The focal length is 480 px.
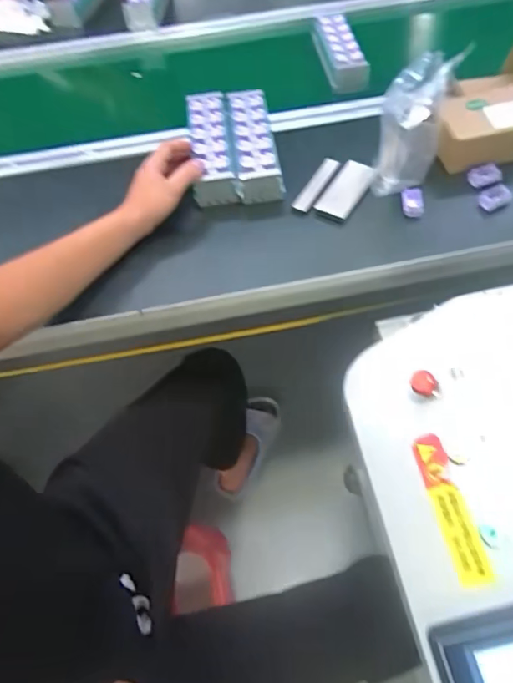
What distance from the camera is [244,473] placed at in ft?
3.783

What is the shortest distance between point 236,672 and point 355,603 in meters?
0.155

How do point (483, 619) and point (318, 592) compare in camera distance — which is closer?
point (483, 619)

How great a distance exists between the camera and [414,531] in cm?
44.4

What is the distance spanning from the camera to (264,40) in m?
0.926

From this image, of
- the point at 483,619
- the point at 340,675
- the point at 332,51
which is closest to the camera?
the point at 483,619

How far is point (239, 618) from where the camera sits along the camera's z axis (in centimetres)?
58.7

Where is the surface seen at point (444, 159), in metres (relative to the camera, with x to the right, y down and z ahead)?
(0.259, -0.251, 0.640)

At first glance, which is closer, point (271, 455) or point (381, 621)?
point (381, 621)

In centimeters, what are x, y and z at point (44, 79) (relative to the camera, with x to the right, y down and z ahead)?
(-51.5, -64.3, 119.0)

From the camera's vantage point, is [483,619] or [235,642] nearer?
[483,619]

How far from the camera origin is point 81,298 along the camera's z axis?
22.31 inches

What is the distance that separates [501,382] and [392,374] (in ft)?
0.339

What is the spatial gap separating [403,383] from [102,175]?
1.768ft

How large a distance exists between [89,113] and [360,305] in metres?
0.941

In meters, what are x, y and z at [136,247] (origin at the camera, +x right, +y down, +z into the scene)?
(-0.148, -0.118, 0.606)

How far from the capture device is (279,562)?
1.144m

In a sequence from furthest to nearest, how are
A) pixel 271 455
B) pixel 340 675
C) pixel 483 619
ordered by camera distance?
pixel 271 455, pixel 340 675, pixel 483 619

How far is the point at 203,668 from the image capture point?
1.784ft

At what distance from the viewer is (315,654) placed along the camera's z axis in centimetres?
56.6

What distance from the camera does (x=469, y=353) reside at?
1.493 ft

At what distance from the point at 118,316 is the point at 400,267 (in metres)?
0.340

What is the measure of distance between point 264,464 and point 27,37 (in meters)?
1.060
